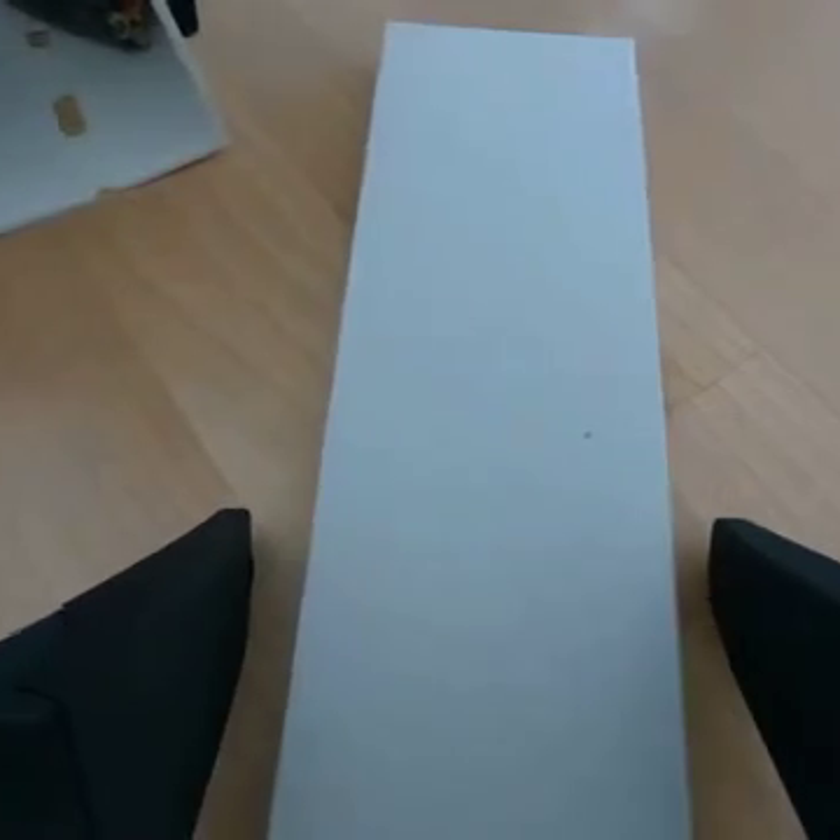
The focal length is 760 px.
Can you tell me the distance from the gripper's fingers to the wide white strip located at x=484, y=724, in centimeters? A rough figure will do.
3 centimeters
